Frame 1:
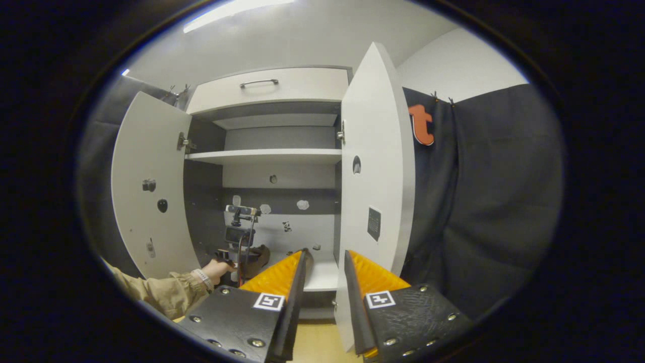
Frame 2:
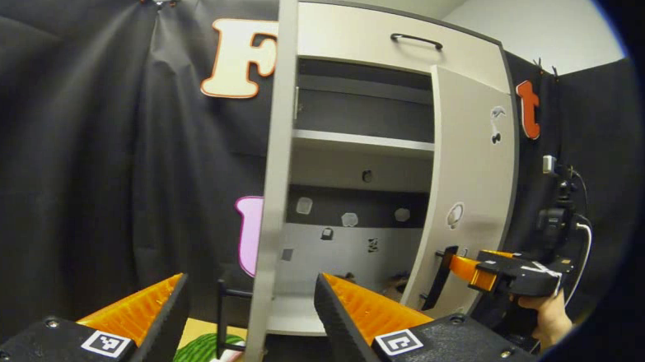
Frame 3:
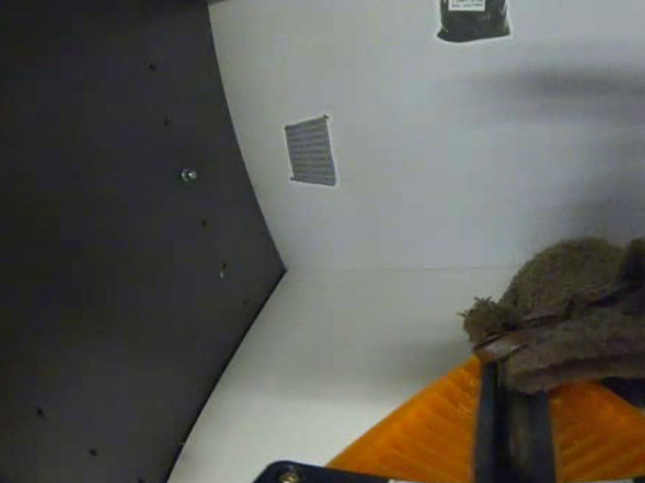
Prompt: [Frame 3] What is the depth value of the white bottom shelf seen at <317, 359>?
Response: 0.267 m.

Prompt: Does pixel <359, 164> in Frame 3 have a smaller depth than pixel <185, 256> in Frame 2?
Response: Yes.

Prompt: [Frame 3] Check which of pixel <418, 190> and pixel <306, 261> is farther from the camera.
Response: Pixel <306, 261>.

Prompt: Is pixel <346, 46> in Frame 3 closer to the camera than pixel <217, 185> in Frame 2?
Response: Yes.

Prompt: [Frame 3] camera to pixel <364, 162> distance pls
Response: 0.273 m.

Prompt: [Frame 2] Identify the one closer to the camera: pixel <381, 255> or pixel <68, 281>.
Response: Pixel <68, 281>.

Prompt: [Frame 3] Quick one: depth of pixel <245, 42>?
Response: 0.252 m.

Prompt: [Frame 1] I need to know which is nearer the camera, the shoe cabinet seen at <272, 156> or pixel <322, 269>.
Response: The shoe cabinet seen at <272, 156>.

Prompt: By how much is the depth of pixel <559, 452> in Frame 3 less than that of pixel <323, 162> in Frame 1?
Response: 0.493 m.

